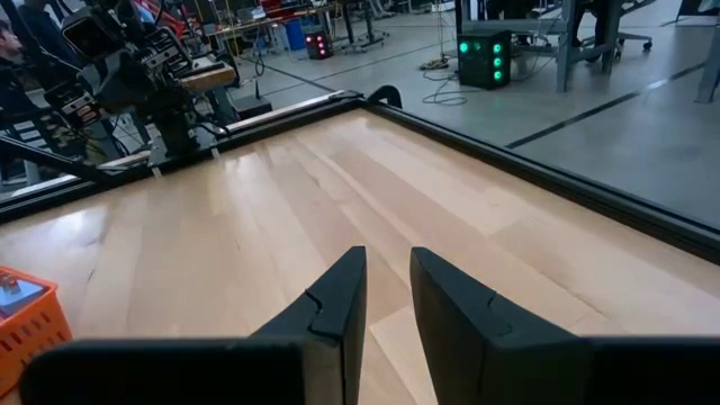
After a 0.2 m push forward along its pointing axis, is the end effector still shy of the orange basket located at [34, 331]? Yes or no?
No.

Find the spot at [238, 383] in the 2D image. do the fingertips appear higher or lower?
Higher.

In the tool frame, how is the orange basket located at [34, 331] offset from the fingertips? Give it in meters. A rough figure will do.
Left 0.27 m, then down 0.15 m, then forward 0.14 m.

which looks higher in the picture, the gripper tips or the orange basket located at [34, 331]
The gripper tips.

